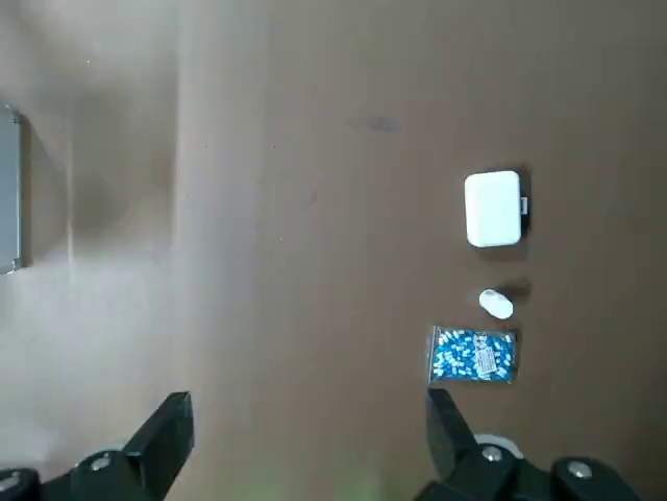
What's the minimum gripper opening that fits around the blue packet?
Approx. 86 millimetres.
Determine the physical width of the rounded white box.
Approx. 78 millimetres.
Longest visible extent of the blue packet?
Approx. 143 millimetres.
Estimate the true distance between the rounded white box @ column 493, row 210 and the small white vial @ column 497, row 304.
Approx. 139 millimetres.
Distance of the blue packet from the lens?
Approx. 647 millimetres.
